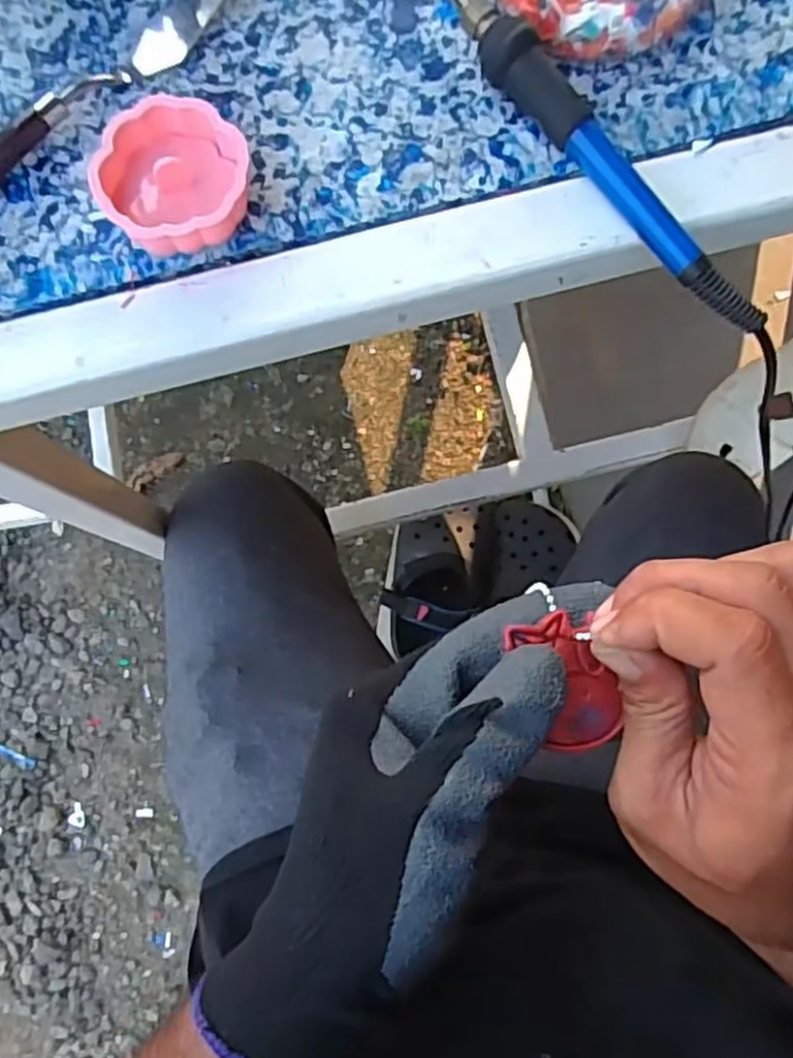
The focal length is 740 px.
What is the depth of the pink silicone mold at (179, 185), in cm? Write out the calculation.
Endpoints: (87, 175), (250, 175)
Real size: about 6.3 cm
Size in pixels = 250 - 87 = 163 px
Distance = focal length * real size / size in pixels = 740 * 6.3 / 163 = 28.6 cm
